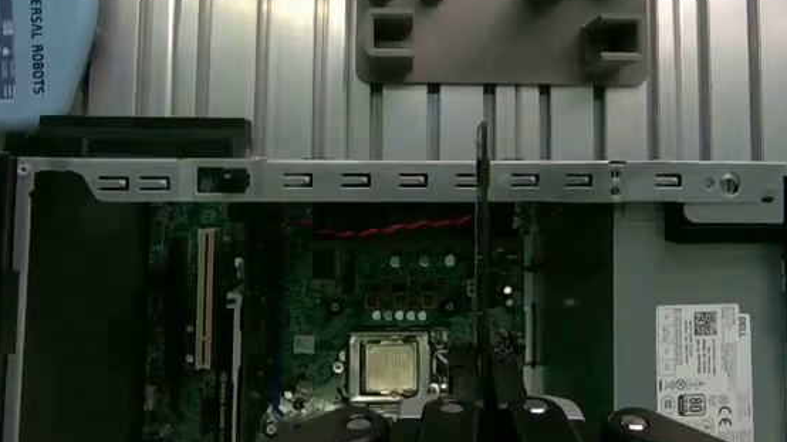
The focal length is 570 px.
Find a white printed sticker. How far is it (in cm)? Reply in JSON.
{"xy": [706, 337], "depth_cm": 24.1}
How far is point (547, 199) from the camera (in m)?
0.23
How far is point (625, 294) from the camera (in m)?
0.24
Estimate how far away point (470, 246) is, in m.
0.37
